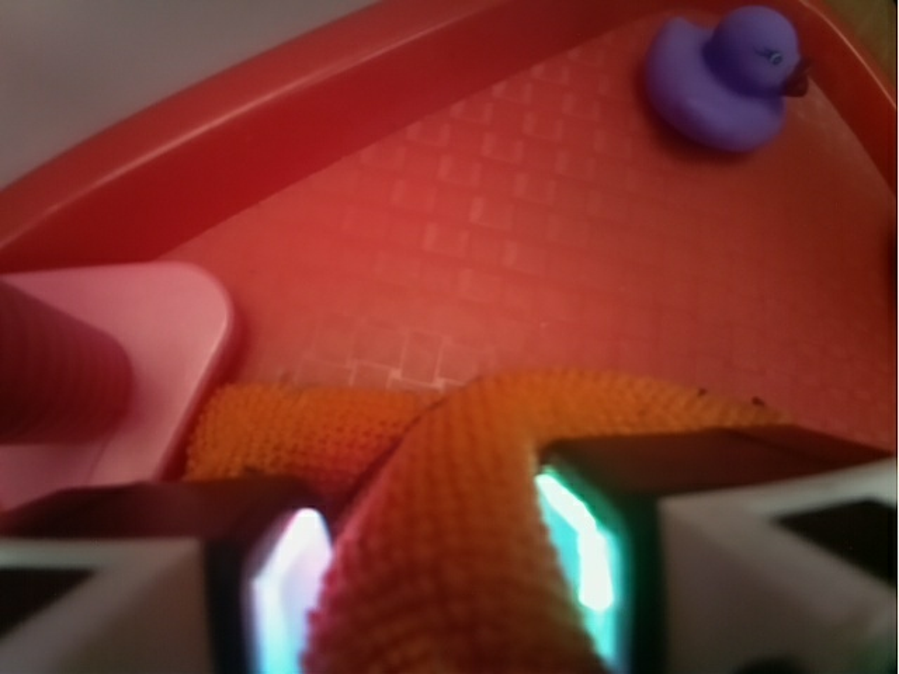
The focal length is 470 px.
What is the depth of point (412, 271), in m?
0.09
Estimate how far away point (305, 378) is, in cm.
8.6
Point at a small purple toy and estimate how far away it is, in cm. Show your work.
Pixel: (719, 83)
Endpoints: (650, 94), (806, 68)
Span in the image = √((806 - 650)² + (94 - 68)²) = 158 px
Physical span ≈ 3.1 cm
Depth = focal length × physical span / span in the image = 470 × 3.1 / 158 = 9.2 cm
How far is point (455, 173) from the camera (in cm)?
9.7
